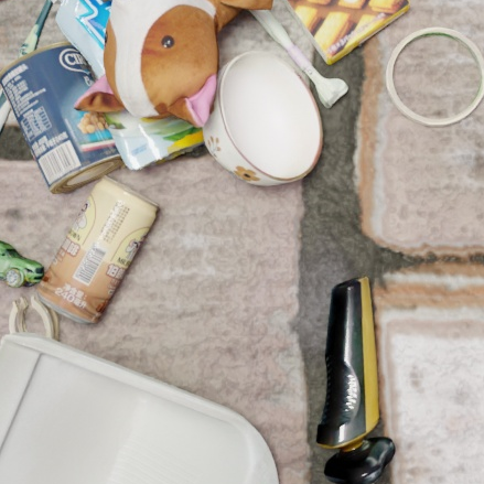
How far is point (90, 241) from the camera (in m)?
0.821
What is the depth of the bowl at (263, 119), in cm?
84.5
